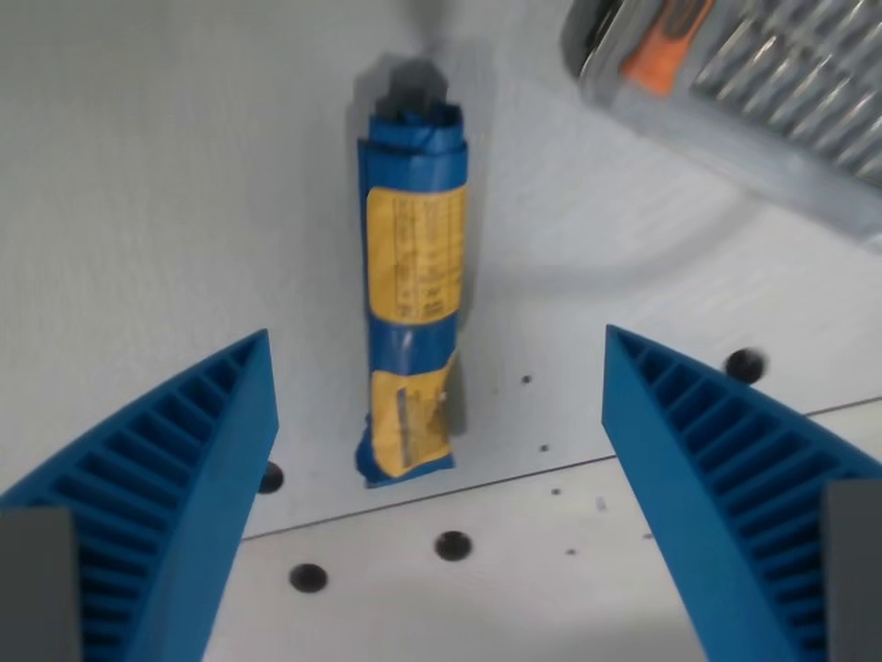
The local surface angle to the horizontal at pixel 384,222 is 39 deg.
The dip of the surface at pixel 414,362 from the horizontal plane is 4 deg.
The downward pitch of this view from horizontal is 62 deg.
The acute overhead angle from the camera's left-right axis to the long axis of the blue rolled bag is 88 deg.
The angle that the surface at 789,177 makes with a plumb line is 85 deg.
